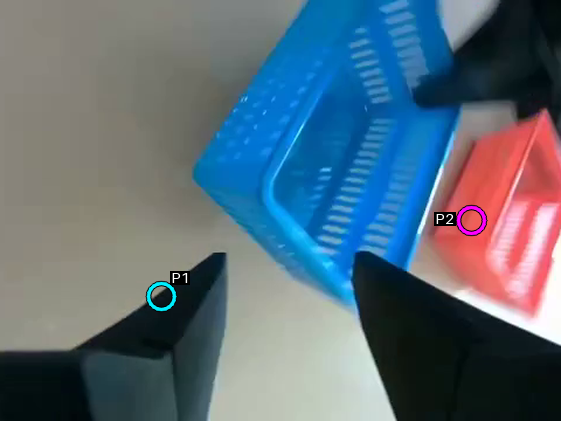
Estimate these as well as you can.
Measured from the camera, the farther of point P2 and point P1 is point P2.
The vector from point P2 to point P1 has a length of 295 mm.
